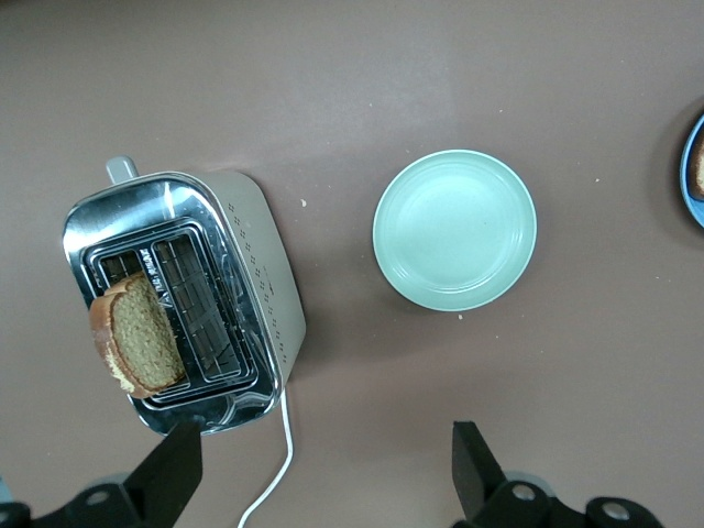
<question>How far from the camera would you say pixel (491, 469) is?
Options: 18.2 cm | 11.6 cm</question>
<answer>11.6 cm</answer>
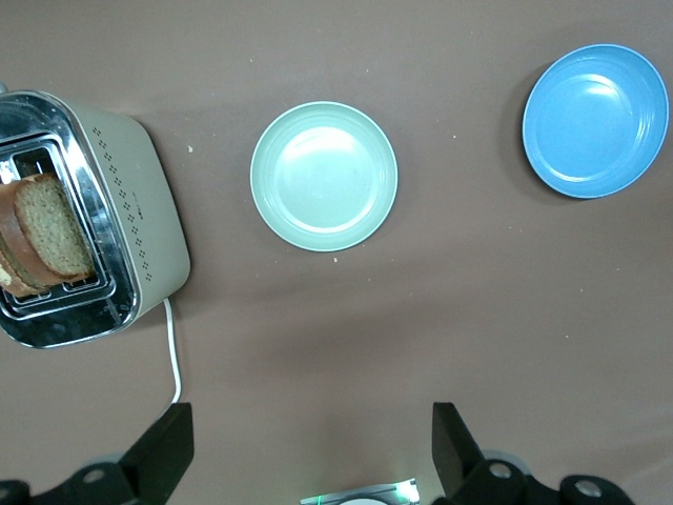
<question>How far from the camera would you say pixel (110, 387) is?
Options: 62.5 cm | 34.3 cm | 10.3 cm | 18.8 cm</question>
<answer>62.5 cm</answer>
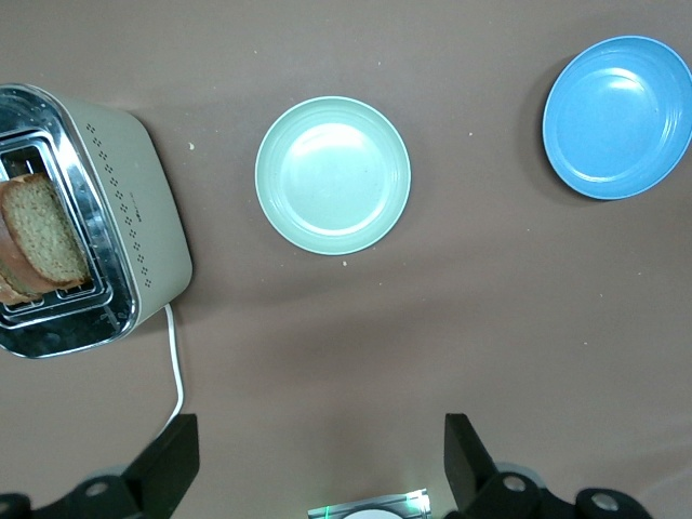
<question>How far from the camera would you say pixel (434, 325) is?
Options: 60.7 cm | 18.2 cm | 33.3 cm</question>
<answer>60.7 cm</answer>
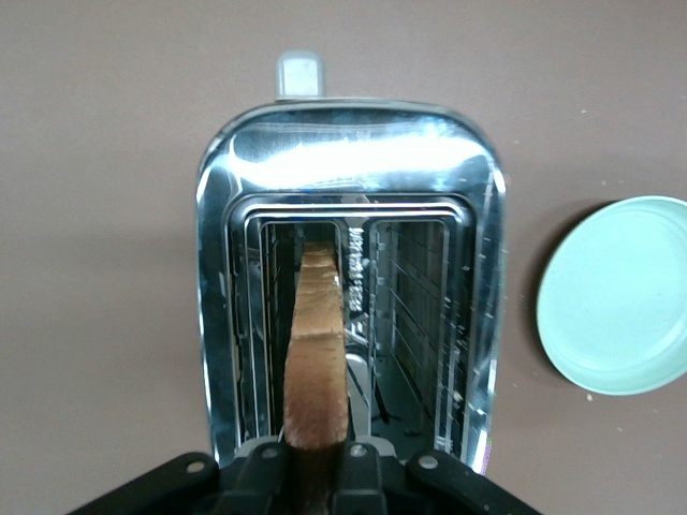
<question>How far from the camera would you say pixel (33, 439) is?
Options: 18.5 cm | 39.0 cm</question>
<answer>39.0 cm</answer>
